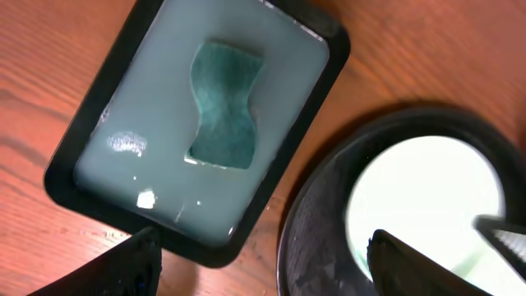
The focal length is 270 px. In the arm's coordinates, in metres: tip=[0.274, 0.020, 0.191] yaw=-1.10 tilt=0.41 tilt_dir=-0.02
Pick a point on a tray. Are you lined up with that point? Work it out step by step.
Tray: pixel (316, 222)
Where the gripper would land: (227, 163)
Error right in the picture ~ 0.103 m
Error up in the picture ~ -0.073 m
Picture right, in the arm's axes = (cos(yaw), sin(yaw)) = (cos(-1.10), sin(-1.10)) = (0.454, -0.891)
Picture up, in the arm's axes = (-sin(yaw), cos(yaw)) = (0.891, 0.454)
Move = error right * picture right + error up * picture up = 0.103 * (0.454, -0.891) + (-0.073) * (0.891, 0.454) = (-0.018, -0.125) m
Goal = tip + move = (0.274, 0.020) + (-0.018, -0.125) = (0.256, -0.105) m
Distance to move = sqrt((-0.018)**2 + (-0.125)**2) = 0.126 m
Lined up (within 0.02 m)? 0.126 >= 0.02, so no
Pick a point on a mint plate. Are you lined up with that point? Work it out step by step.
Mint plate: pixel (419, 205)
Where the gripper would land: (227, 163)
Error right in the picture ~ 0.232 m
Error up in the picture ~ -0.055 m
Picture right, in the arm's axes = (cos(yaw), sin(yaw)) = (cos(-1.10), sin(-1.10)) = (0.454, -0.891)
Picture up, in the arm's axes = (-sin(yaw), cos(yaw)) = (0.891, 0.454)
Move = error right * picture right + error up * picture up = 0.232 * (0.454, -0.891) + (-0.055) * (0.891, 0.454) = (0.056, -0.232) m
Goal = tip + move = (0.274, 0.020) + (0.056, -0.232) = (0.330, -0.212) m
Distance to move = sqrt(0.056**2 + (-0.232)**2) = 0.239 m
Lined up (within 0.02 m)? 0.239 >= 0.02, so no
